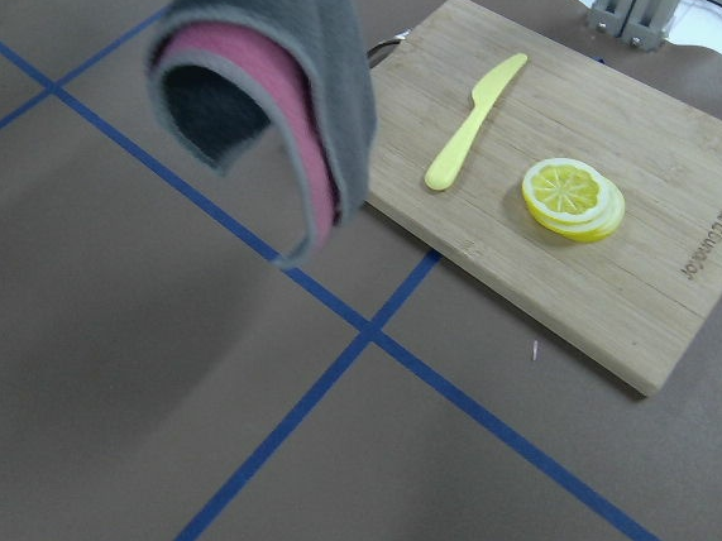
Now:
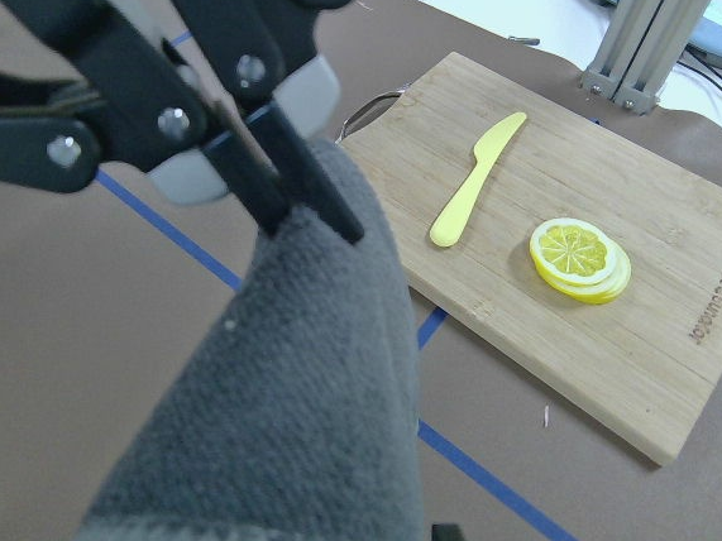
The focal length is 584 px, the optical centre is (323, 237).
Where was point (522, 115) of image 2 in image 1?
[523, 57]
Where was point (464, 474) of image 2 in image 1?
[452, 405]
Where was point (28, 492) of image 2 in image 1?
[49, 423]
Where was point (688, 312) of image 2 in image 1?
[682, 248]
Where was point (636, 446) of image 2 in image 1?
[622, 378]
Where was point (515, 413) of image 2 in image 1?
[504, 348]
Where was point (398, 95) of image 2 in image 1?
[398, 41]
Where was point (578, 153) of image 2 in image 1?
[579, 93]
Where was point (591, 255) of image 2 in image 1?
[583, 194]
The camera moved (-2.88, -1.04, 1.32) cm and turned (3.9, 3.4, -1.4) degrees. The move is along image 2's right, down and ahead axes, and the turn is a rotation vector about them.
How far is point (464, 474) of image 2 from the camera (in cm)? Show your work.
In image 1: (452, 405)
Lens distortion: small
Corrected for the turn = (452, 405) rotated by (-3.9, -3.4, 1.4) degrees = (414, 450)
Parallax in x = 414 - 464 = -50 px
Pixels from centre = 414 - 323 = 91 px
Depth = (focal length * move right - pixels from centre * move ahead) / parallax = (584 * (-2.88) - 91 * 1.32) / (-50) = (-1681.92 - 120.12) / (-50) = -1802.04 / (-50) = 36.0 cm
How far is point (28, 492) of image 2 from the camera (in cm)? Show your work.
In image 1: (49, 423)
Lens distortion: small
Corrected for the turn = (49, 423) rotated by (-3.9, -3.4, 1.4) degrees = (-7, 467)
Parallax in x = -7 - 28 = -35 px
Pixels from centre = -7 - 323 = -330 px
Depth = (focal length * move right - pixels from centre * move ahead) / parallax = (584 * (-2.88) - (-330) * 1.32) / (-35) = (-1681.92 - (-435.6)) / (-35) = -1246.32 / (-35) = 35.6 cm
